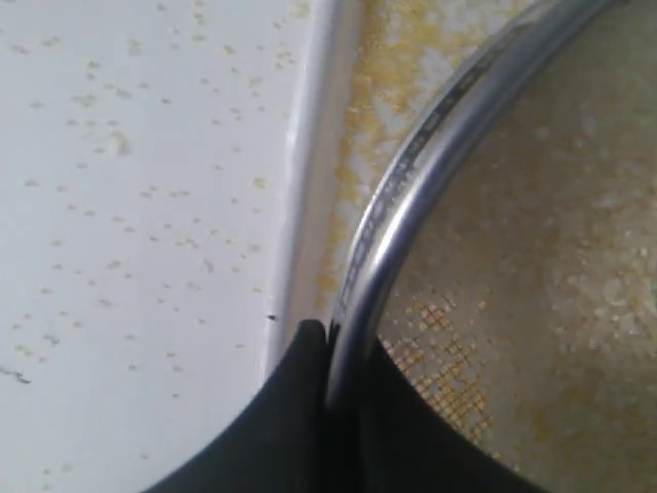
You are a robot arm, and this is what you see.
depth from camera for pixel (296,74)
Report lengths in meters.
That's 0.169 meters.
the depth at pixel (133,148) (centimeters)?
About 16.5 centimeters from the camera.
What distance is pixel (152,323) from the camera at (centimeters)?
17.6 centimeters from the camera.
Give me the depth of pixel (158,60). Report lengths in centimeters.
Estimated at 16.2 centimeters.
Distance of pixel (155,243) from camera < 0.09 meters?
no
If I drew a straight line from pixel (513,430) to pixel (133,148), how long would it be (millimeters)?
It comes to 141 millimeters.
